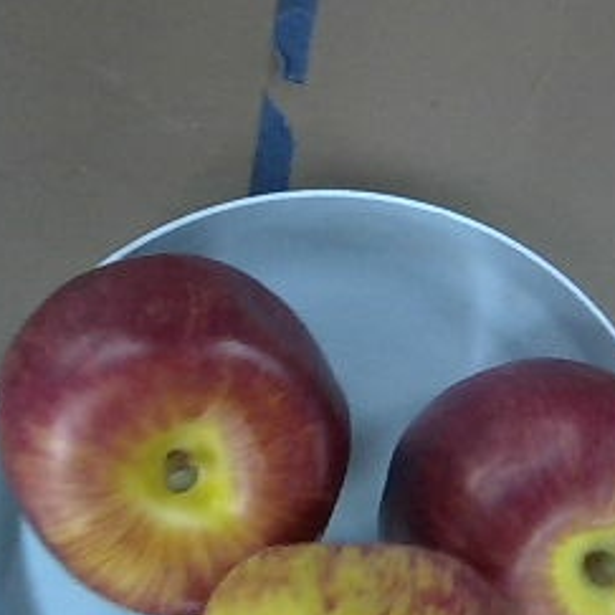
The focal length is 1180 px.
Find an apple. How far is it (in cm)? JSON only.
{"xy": [170, 408], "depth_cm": 23.2}
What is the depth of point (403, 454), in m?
0.271
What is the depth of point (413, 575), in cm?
20.2
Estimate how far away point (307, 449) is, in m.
0.239
